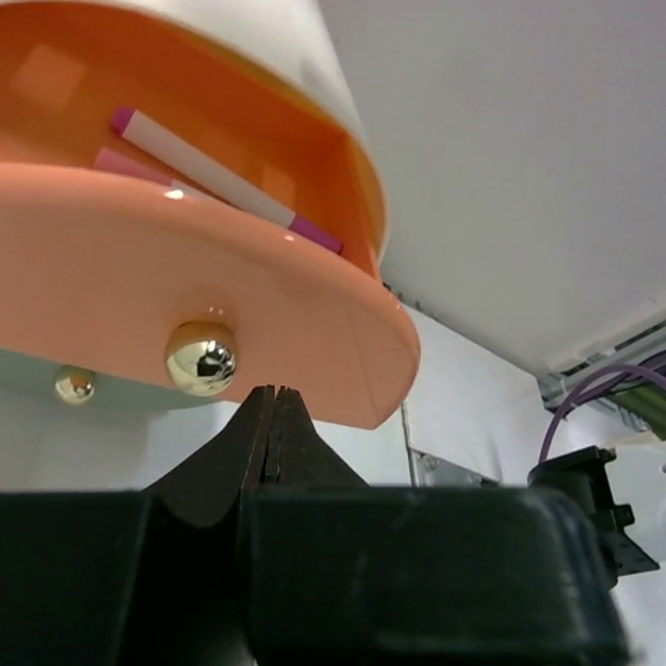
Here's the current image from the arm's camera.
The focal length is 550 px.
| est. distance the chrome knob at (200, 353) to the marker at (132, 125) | 121 mm |
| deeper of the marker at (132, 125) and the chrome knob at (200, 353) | the marker |
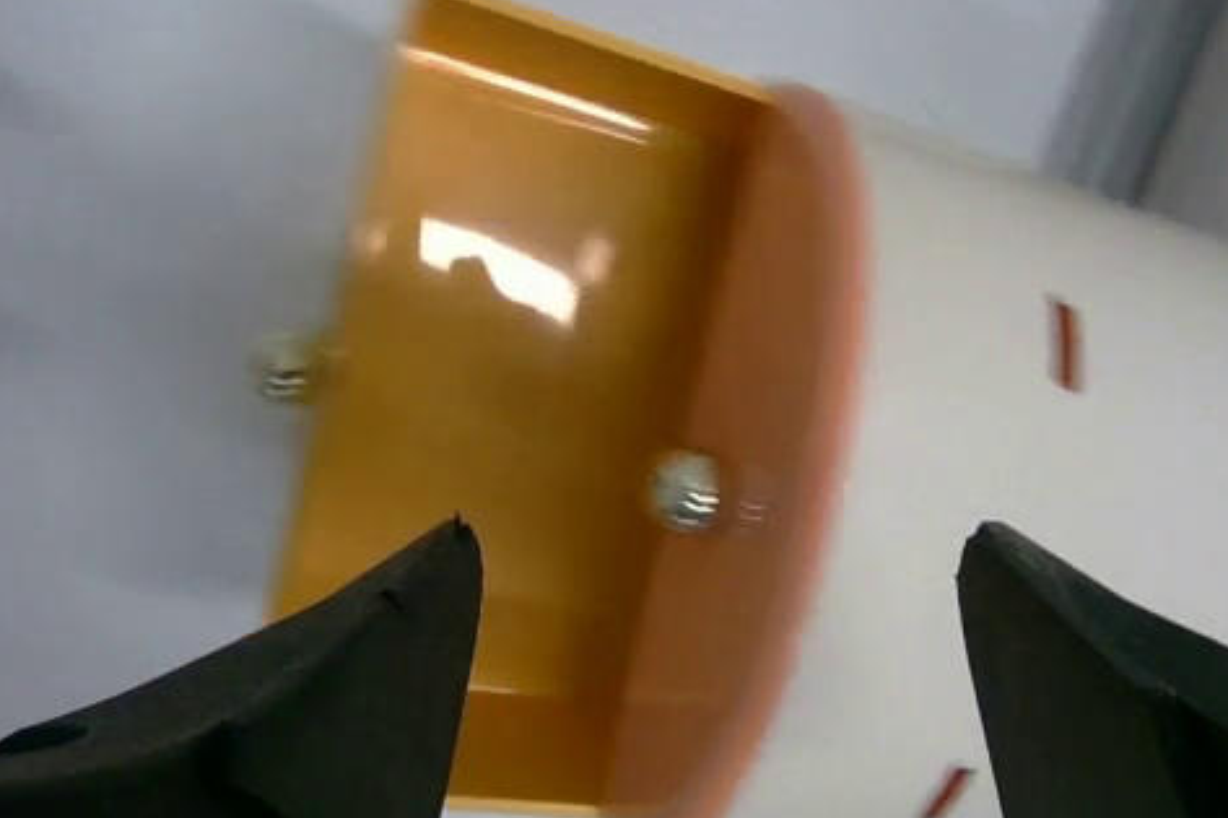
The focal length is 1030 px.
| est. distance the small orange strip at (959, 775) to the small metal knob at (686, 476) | 98 mm |
